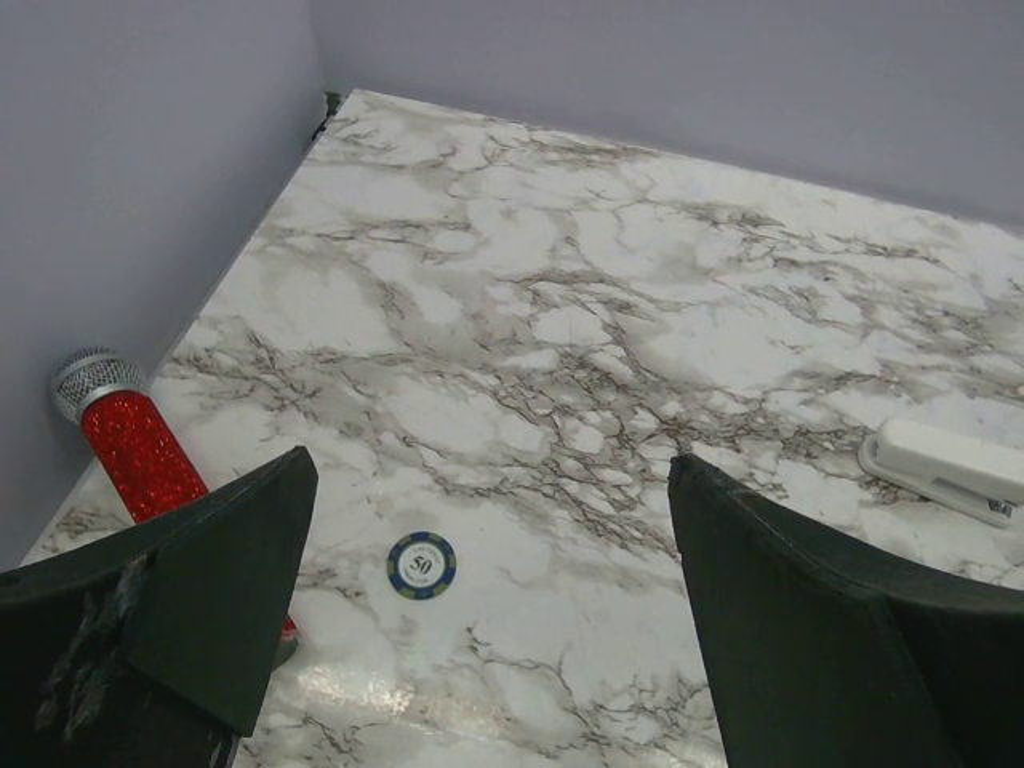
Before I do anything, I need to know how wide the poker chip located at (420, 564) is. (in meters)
My estimate is 0.040m.
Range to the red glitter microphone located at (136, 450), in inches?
Its depth is about 13.8in.
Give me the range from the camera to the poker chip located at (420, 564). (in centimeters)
Looks like 36.4cm.
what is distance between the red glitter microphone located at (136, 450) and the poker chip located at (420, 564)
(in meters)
About 0.172m.
